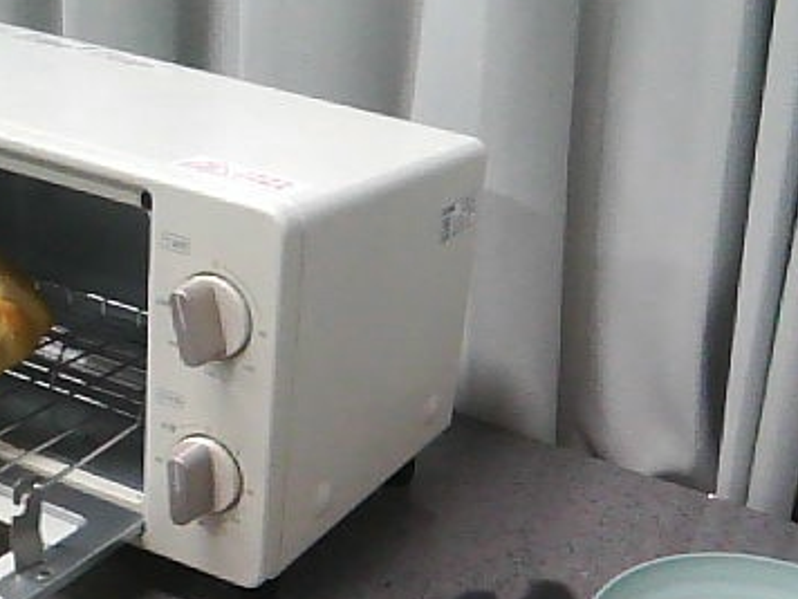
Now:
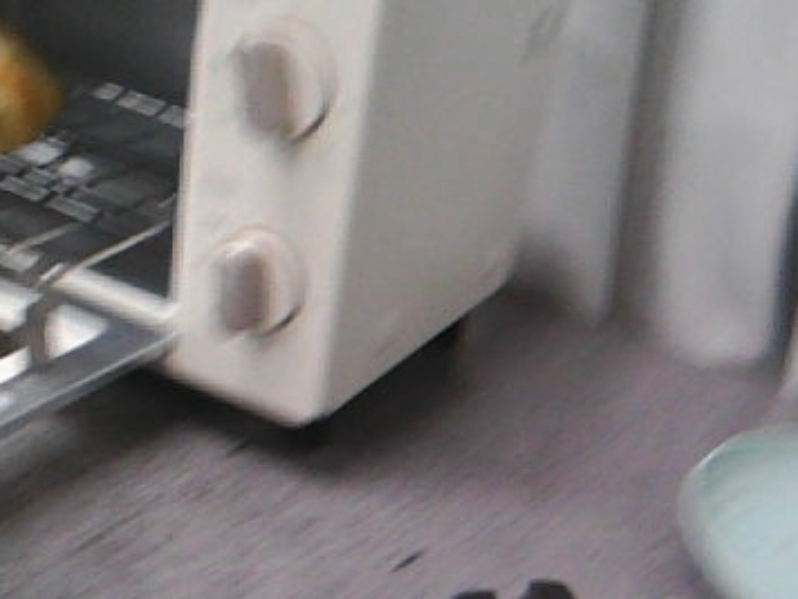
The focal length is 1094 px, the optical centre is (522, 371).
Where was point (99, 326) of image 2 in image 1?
[77, 522]
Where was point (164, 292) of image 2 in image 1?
[135, 480]
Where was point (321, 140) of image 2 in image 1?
[248, 360]
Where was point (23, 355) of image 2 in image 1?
[12, 558]
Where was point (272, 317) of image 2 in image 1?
[220, 502]
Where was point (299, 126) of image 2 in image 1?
[229, 351]
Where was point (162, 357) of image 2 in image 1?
[134, 539]
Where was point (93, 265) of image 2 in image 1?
[77, 460]
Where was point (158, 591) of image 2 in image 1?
out of view
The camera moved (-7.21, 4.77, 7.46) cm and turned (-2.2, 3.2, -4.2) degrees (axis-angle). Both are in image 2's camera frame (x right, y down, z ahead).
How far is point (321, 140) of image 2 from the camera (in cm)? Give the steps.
Same point in image 1: (248, 360)
Lens distortion: small
With the camera's turn undone = (248, 360) rotated by (2.2, -3.2, 4.2) degrees = (185, 295)
Disparity in y = 295 − 140 = 155 px
Pixels from centre = 295 − 371 = -76 px
Depth = (focal length × move down − pixels from centre × move ahead) / disparity = (1094 × 4.77 − (-76) × 7.46) / 155 = (5218.38 − (-566.96)) / 155 = 5785.34 / 155 = 37.3 cm
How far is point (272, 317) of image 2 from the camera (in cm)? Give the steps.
Same point in image 1: (220, 502)
Lens distortion: small
With the camera's turn undone = (220, 502) rotated by (2.2, -3.2, 4.2) degrees = (147, 436)
Disparity in x = 147 − 272 = -125 px
Pixels from centre = 147 − 522 = -375 px
Depth = (focal length × move right − pixels from centre × move ahead) / disparity = (1094 × (-7.21) − (-375) × 7.46) / (-125) = (-7887.74 − (-2797.5)) / (-125) = -5090.24 / (-125) = 40.7 cm
